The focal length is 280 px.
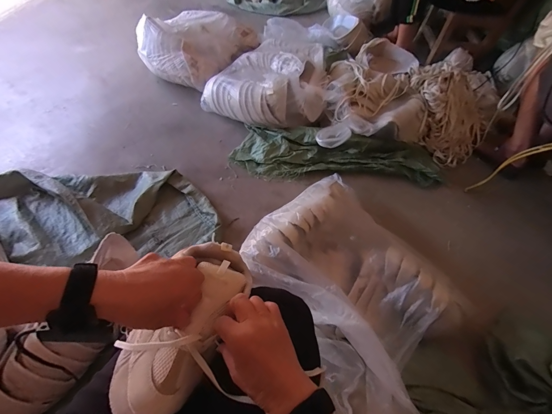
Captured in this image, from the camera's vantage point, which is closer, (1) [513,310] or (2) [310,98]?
(1) [513,310]

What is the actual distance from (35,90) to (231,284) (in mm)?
1369

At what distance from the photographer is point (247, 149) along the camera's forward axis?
1.088 meters

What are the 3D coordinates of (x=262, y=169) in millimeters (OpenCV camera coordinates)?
(-51, -141, 1054)

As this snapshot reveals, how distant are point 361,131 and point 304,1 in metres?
1.288

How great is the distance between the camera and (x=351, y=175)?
1.047 meters

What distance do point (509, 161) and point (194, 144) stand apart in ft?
3.579

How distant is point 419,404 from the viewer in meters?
0.657

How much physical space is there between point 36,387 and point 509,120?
1710mm

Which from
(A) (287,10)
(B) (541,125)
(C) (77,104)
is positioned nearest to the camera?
(B) (541,125)

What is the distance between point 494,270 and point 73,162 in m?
1.498

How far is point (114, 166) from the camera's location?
1.041m

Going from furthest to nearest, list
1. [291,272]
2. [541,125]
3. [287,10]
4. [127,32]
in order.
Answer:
[287,10] > [127,32] > [541,125] > [291,272]

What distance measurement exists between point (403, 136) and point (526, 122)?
430 mm

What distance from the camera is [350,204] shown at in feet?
2.697

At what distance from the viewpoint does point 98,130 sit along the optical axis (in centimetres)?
113.3

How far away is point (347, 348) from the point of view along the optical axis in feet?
2.065

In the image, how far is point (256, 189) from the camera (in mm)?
1008

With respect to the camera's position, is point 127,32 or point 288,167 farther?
point 127,32

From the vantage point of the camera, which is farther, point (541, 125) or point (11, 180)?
point (541, 125)

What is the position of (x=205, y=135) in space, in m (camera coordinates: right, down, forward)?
(-0.284, -0.290, 1.138)

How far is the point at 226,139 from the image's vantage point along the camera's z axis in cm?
113.5

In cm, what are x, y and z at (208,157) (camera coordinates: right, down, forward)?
(-25.7, -18.8, 107.5)
